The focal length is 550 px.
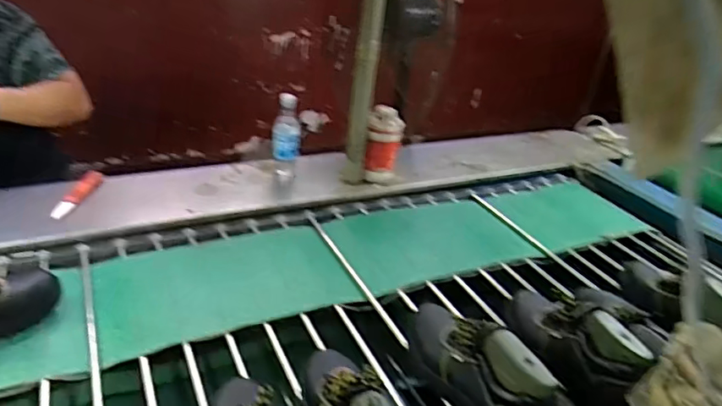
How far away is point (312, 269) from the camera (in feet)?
3.953

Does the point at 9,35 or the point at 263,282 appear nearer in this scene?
the point at 263,282

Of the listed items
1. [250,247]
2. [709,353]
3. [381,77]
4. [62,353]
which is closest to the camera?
[709,353]

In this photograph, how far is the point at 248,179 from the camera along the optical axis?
149.7cm

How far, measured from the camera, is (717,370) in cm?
64.2

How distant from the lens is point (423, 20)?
1.823 metres

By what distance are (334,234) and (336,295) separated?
247 mm

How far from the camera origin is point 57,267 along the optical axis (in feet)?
3.655

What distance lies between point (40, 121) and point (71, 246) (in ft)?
1.649

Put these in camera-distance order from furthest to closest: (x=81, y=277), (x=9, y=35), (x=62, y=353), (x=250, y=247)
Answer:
(x=9, y=35) > (x=250, y=247) > (x=81, y=277) > (x=62, y=353)

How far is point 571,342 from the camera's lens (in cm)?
92.6

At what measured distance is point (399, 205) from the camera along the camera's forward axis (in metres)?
1.511

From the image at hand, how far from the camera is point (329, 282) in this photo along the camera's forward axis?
1169 mm

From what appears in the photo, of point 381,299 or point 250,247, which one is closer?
point 381,299

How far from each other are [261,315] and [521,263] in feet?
2.094

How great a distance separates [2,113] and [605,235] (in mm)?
1597

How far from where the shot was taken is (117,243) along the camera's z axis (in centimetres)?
120.7

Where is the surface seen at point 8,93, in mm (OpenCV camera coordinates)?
(-882, -273, 1372)

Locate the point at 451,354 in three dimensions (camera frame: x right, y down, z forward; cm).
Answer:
(14.6, 24.6, 89.1)

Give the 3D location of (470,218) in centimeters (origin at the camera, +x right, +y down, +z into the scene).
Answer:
(29.8, 4.3, 149.7)

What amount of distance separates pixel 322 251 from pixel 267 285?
0.185 meters

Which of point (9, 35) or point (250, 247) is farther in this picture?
point (9, 35)

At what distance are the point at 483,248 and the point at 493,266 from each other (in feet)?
0.319
